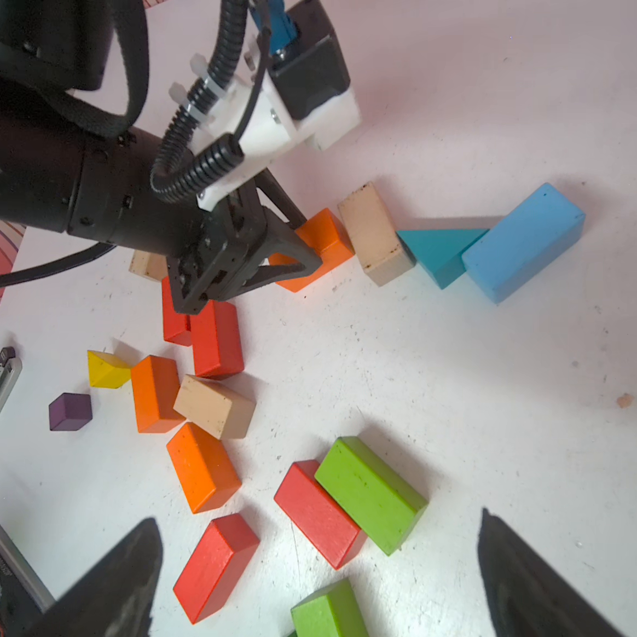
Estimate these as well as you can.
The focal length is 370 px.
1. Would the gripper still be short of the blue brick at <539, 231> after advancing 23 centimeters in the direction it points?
no
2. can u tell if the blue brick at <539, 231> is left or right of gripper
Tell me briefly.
Should be right.
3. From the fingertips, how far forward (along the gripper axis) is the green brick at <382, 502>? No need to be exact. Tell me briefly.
About 9 centimeters, forward only.
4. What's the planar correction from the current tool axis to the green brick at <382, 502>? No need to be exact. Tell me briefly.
Move 3 centimeters right and 9 centimeters down.
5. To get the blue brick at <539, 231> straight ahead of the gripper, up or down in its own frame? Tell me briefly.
Shift up.
